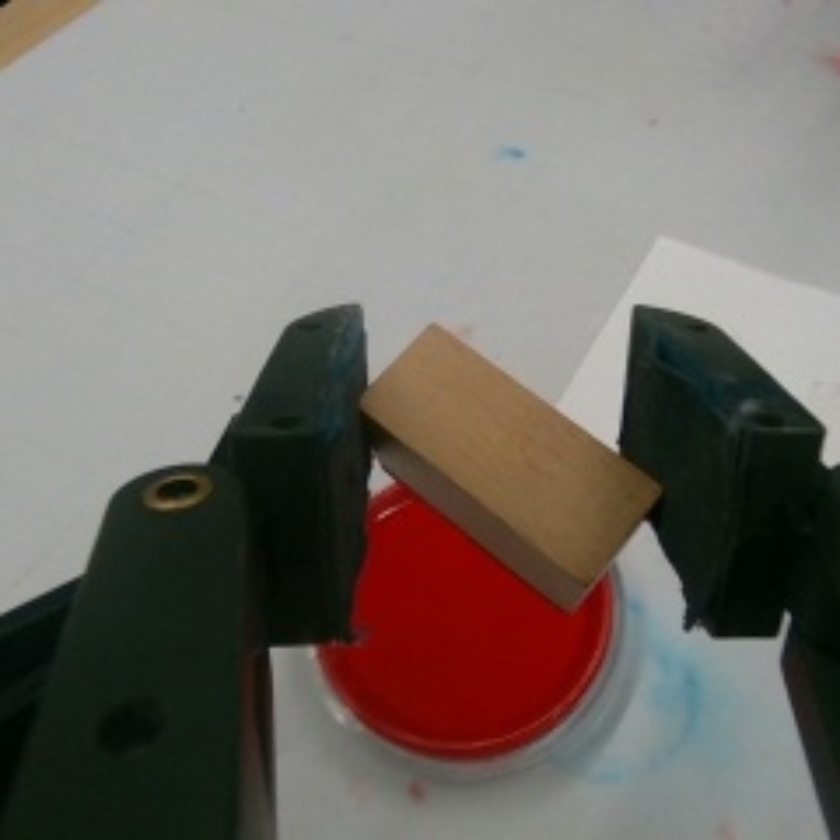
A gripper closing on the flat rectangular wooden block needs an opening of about 0.017 metres.
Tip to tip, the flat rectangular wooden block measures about 0.034 metres.
